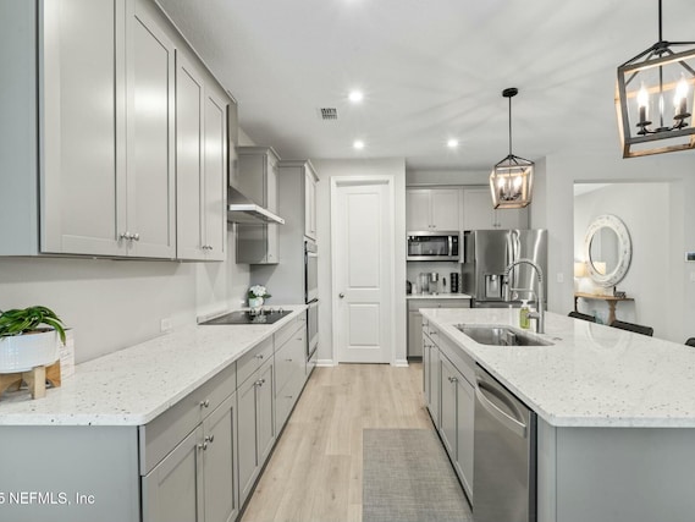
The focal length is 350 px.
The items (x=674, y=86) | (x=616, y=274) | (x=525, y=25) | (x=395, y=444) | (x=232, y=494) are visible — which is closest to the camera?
(x=674, y=86)

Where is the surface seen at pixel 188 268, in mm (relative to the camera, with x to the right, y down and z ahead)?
(-1153, 52, 2569)

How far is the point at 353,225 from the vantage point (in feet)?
15.6

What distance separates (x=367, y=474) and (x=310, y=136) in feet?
10.4

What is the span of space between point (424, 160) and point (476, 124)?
134cm

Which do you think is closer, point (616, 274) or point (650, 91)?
point (650, 91)

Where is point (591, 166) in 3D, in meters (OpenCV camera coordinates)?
(3.16, -1.22, 4.52)

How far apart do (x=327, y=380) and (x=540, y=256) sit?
309 cm

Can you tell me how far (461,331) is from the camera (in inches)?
89.2

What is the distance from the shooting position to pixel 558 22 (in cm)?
197

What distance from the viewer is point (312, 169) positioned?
14.0 feet

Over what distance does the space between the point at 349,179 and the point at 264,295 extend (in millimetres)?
1926

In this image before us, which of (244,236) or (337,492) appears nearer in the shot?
(337,492)

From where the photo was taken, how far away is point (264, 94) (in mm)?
2869

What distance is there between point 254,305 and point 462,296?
9.22 ft

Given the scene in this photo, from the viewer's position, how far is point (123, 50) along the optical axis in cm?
136

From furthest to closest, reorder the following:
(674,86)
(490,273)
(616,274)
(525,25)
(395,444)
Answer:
1. (616,274)
2. (490,273)
3. (395,444)
4. (525,25)
5. (674,86)

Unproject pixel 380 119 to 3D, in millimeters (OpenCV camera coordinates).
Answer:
(314, -1347, 3341)

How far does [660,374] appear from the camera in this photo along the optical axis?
52.2 inches

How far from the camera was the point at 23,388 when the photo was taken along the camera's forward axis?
3.90ft

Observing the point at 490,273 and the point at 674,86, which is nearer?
the point at 674,86

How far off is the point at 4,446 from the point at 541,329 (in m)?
2.43

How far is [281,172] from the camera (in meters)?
3.97
